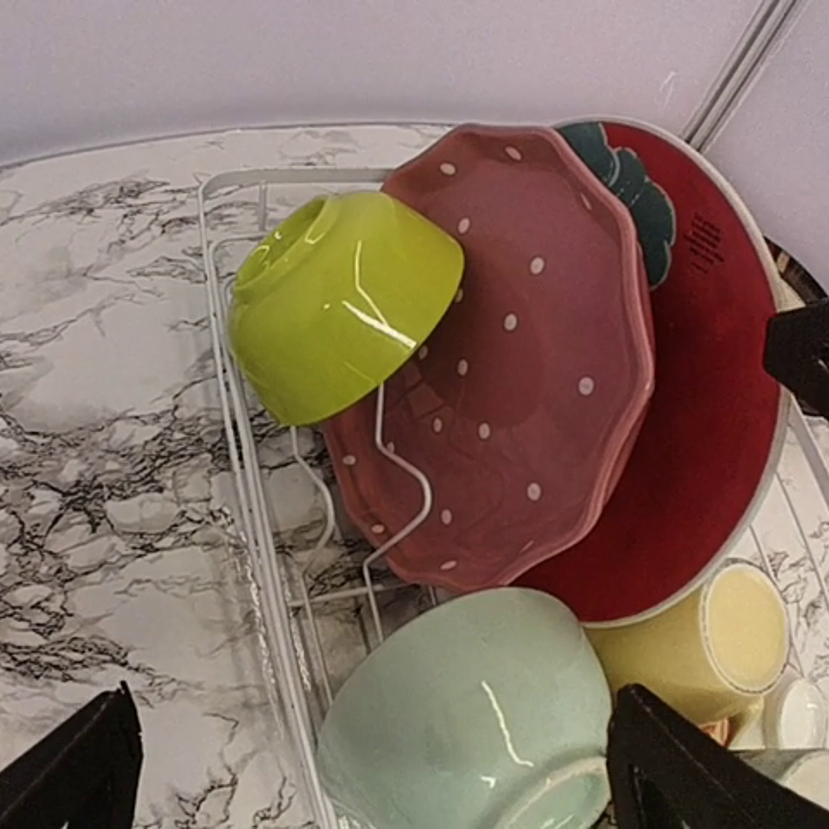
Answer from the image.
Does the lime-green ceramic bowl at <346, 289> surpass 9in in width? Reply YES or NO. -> NO
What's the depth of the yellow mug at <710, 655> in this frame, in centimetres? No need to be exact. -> ~18cm
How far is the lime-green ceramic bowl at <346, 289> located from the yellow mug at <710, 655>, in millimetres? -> ~189mm
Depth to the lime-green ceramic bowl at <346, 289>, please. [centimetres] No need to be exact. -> ~20cm
